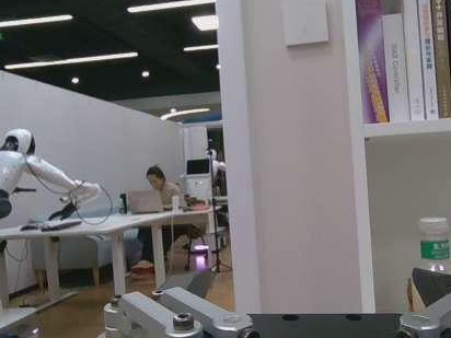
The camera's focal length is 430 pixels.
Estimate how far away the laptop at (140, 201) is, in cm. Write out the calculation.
Real span: about 32.4 cm
Edges: (128, 202), (160, 200)
Apparent span = sqrt((160 - 128)^2 + (202 - 200)^2) = 32 px
Depth = focal length * real span / apparent span = 430 * 32.4 / 32 = 435.4 cm
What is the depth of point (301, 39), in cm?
84.4
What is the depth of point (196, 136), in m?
6.04
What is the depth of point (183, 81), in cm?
647.4
